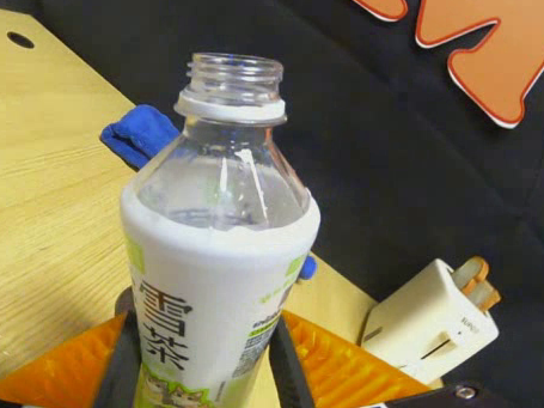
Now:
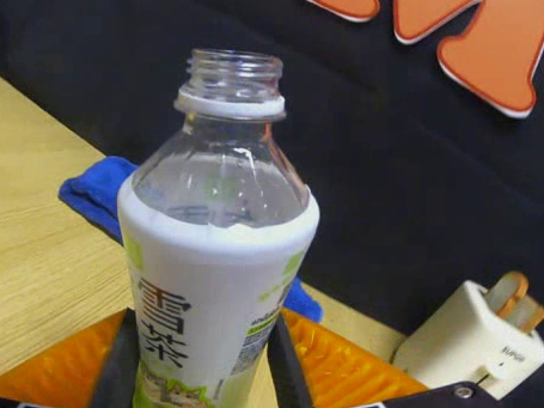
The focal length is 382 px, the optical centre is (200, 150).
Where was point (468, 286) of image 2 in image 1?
[437, 263]
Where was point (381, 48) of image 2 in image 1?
[401, 47]
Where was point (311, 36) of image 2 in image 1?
[341, 25]
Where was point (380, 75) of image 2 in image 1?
[395, 70]
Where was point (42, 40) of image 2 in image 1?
out of view
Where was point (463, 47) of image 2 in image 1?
[471, 60]
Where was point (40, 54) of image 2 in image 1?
[78, 3]
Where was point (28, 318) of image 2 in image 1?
[85, 250]
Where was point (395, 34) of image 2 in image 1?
[415, 37]
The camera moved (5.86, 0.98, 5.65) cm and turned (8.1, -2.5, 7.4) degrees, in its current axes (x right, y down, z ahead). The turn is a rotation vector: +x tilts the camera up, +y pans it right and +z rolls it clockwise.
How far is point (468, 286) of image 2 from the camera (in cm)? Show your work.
Match in image 1: (437, 263)
Lens distortion: too large to triangulate
Depth ≈ 34.4 cm
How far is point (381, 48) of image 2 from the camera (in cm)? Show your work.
Match in image 1: (401, 47)
Lens distortion: too large to triangulate
Depth ≈ 40.7 cm
